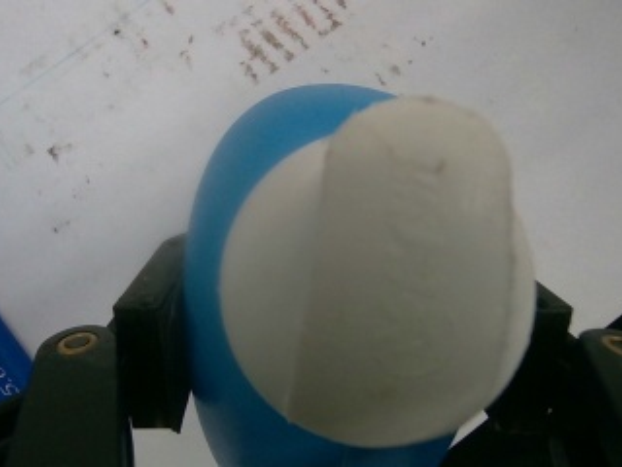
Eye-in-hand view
In this photo, does the surface at <90, 230> lie less than 13 in from the point the shot was taken from? True or false? Answer: true
Which is further off, the surface at <22, 22> or the surface at <364, 347>? Answer: the surface at <22, 22>
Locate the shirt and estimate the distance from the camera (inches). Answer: This photo doesn't show any shirt.
Estimate depth: the blue bottle at <354, 283>. Answer: 2.3 in
